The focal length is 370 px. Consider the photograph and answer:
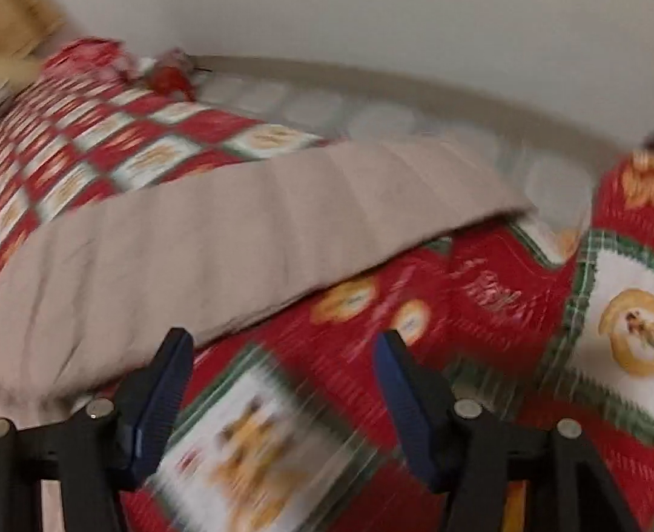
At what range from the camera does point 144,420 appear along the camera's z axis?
0.226ft

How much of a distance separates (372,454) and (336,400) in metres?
0.029

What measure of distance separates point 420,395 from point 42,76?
4.932 ft

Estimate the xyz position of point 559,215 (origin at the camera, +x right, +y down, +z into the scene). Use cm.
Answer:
(66.3, -12.7, 88.7)

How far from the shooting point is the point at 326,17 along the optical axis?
102.9 cm

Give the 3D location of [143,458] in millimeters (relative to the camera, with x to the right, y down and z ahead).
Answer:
(-37, 42, 64)

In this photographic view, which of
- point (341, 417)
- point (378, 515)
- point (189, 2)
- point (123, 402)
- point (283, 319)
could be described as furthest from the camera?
point (189, 2)

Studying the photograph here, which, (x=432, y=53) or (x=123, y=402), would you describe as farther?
(x=432, y=53)

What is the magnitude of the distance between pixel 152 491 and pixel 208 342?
0.282ft

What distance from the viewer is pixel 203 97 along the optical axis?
154.3cm

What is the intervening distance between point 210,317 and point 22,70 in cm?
168.8

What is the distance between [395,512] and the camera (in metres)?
0.120

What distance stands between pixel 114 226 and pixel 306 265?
0.461 ft

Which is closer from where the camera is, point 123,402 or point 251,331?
point 123,402

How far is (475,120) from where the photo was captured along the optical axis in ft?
3.548

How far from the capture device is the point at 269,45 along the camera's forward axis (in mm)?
1288

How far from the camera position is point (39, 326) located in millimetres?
179

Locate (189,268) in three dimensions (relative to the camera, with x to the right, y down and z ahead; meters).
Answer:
(-0.075, 0.002, 0.194)

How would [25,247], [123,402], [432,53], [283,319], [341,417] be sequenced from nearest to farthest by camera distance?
1. [123,402]
2. [341,417]
3. [283,319]
4. [25,247]
5. [432,53]

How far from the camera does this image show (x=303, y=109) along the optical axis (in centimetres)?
130.4

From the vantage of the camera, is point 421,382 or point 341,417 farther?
point 341,417

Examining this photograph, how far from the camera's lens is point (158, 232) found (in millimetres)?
212

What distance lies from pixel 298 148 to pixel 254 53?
139.7 centimetres
